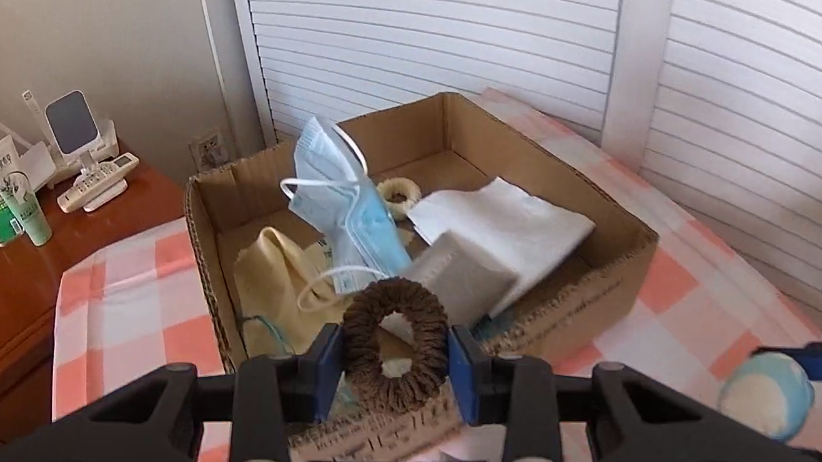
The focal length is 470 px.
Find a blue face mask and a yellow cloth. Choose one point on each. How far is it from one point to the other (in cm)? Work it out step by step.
Blue face mask: at (337, 198), depth: about 31.5 cm
Yellow cloth: at (275, 268), depth: about 30.3 cm
Gap in the image plane: about 6.3 cm
Depth gap = 31.5 - 30.3 = 1.2 cm
Distance = sqrt(gap in the image plane^2 + depth gap^2) = sqrt(6.3^2 + 1.2^2) = 6.4 cm
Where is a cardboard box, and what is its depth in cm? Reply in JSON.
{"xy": [441, 142], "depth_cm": 45.1}
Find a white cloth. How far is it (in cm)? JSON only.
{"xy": [528, 235], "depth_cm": 32.4}
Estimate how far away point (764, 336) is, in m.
0.262
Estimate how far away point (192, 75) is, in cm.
87.6
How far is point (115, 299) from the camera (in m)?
0.349
